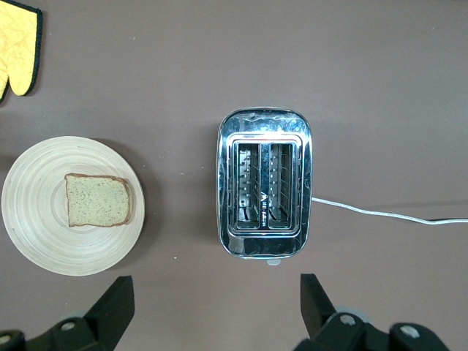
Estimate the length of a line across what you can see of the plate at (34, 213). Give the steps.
Real span ≈ 30.4 cm
Edges: (72, 137), (72, 275)
Apparent span = 275 − 137 = 138 px
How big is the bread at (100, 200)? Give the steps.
Real span ≈ 13.9 cm
Edges: (67, 200), (130, 200)
Apparent span = 130 − 67 = 63 px
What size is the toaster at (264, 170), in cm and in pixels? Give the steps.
Real span ≈ 24.8 cm
Edges: (264, 107), (264, 259)
Apparent span = 259 − 107 = 152 px
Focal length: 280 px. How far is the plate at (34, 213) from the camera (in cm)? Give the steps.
Distance = focal length × real span / apparent span = 280 × 30.4 / 138 = 61.7 cm
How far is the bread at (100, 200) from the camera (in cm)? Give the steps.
Distance = focal length × real span / apparent span = 280 × 13.9 / 63 = 61.8 cm
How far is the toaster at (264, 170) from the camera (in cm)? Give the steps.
Distance = focal length × real span / apparent span = 280 × 24.8 / 152 = 45.7 cm
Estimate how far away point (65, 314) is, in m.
0.67
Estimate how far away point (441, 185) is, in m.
0.65
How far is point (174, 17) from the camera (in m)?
0.60
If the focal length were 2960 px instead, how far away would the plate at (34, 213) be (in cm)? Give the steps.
Distance = focal length × real span / apparent span = 2960 × 30.4 / 138 = 652.1 cm
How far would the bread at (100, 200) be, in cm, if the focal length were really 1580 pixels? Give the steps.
Distance = focal length × real span / apparent span = 1580 × 13.9 / 63 = 348.6 cm
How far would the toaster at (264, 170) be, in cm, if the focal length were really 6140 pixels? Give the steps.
Distance = focal length × real span / apparent span = 6140 × 24.8 / 152 = 1001.8 cm
